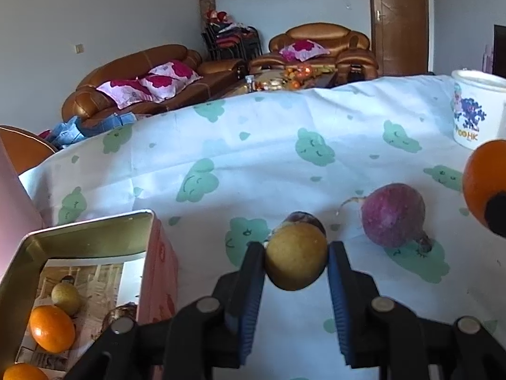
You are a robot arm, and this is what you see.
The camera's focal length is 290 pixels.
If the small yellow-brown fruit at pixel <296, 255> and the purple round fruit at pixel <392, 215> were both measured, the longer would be the purple round fruit.
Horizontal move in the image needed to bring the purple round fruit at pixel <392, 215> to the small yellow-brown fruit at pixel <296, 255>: left.
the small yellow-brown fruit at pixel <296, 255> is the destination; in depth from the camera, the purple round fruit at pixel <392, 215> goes closer
